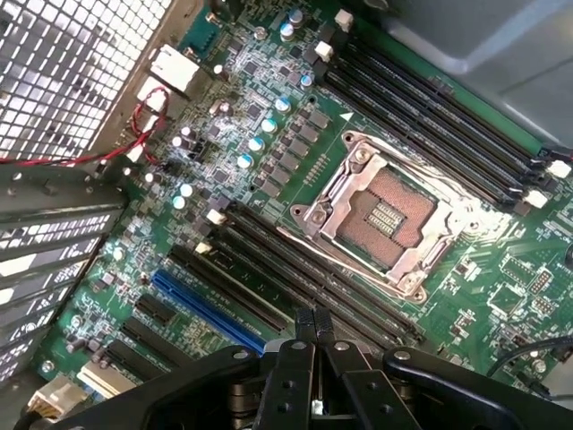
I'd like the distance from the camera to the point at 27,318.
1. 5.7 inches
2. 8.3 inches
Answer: 2.
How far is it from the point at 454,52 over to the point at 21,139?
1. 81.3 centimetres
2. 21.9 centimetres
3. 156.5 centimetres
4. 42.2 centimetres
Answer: 2.
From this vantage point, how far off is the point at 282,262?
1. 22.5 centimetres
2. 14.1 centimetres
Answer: 1.
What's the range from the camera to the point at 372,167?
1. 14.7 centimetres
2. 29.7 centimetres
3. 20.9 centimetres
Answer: 3.
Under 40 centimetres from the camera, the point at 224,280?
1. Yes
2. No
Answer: 1.
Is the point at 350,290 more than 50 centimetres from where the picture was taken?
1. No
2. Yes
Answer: 1.
